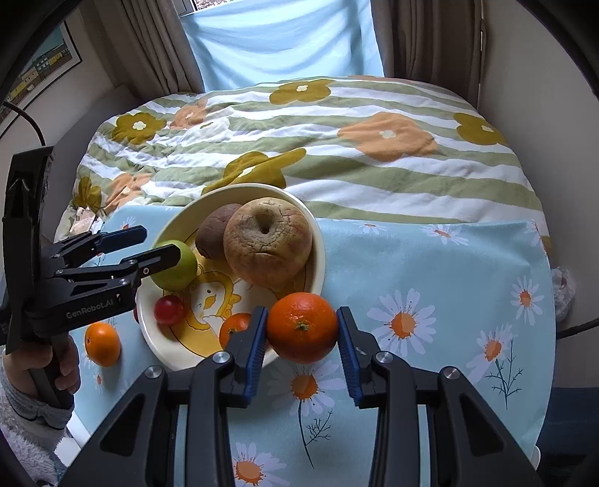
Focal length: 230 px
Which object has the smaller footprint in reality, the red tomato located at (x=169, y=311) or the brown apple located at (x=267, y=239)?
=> The red tomato
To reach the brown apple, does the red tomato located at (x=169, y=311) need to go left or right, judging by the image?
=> Right
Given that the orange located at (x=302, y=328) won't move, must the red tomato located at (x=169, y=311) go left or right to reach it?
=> Right
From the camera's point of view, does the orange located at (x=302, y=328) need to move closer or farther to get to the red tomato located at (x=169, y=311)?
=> Farther
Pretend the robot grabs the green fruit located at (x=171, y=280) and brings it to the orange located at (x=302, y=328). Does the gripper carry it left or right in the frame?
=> Right
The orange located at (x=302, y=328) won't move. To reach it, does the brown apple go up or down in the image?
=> Down
